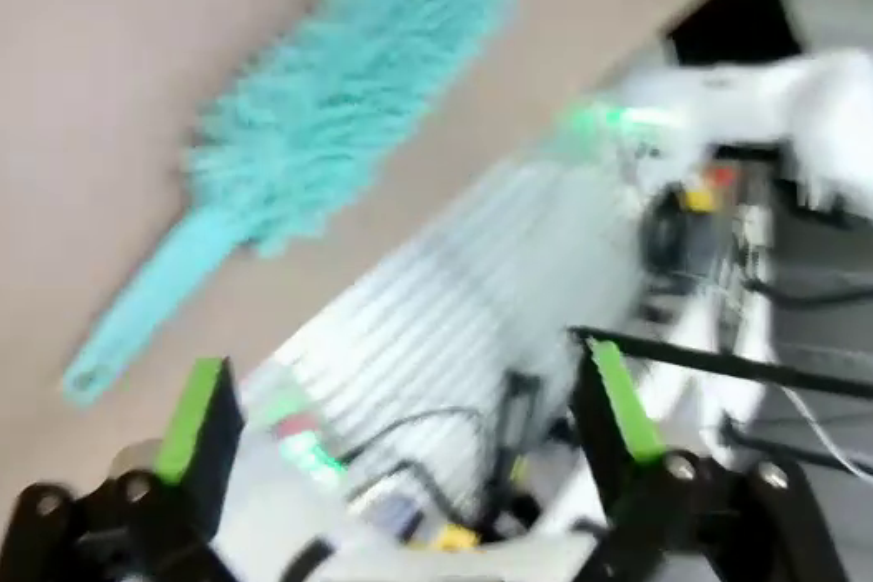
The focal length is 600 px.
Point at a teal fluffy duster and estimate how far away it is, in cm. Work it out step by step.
Position in the image: (299, 138)
Edge pixels: (216, 101), (328, 214)
Span in pixels = sqrt((328 - 216)^2 + (214 - 101)^2) = 159 px
True span ≈ 10.5 cm
Depth = focal length * true span / span in pixels = 600 * 10.5 / 159 = 39.6 cm
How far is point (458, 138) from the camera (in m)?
0.495
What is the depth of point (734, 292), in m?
1.079
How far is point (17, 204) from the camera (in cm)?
28.4
